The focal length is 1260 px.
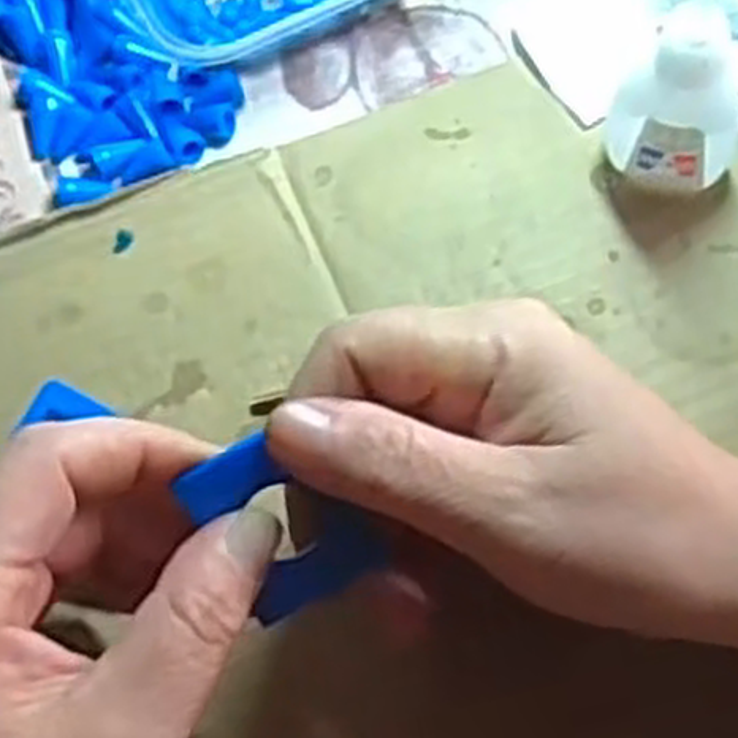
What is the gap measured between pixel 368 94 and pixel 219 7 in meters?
0.053

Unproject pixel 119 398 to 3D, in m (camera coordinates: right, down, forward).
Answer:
(-0.067, 0.008, 0.347)

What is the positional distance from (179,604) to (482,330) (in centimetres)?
8.4

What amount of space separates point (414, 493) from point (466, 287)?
112 mm

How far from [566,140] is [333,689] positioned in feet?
0.554

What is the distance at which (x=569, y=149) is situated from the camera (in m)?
0.366

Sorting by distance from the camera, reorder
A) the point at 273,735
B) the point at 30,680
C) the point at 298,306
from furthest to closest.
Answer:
1. the point at 298,306
2. the point at 273,735
3. the point at 30,680

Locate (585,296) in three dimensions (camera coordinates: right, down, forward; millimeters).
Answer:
(60, -20, 348)

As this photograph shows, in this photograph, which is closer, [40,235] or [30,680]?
[30,680]

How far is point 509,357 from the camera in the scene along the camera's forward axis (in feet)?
0.861

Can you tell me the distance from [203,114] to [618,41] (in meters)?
0.123

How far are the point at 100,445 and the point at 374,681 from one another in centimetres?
10.1

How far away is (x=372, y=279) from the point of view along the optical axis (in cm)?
35.7

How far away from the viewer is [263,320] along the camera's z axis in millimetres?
354

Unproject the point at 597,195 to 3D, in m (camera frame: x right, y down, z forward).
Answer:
(0.065, -0.049, 0.360)

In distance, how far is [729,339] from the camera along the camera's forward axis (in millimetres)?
340

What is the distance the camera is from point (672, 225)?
356mm

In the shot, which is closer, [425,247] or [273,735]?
[273,735]

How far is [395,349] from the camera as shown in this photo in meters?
0.267

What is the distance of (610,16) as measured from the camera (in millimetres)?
378

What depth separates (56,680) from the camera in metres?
0.249

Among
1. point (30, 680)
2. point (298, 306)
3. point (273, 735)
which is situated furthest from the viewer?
point (298, 306)

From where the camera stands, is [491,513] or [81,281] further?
[81,281]
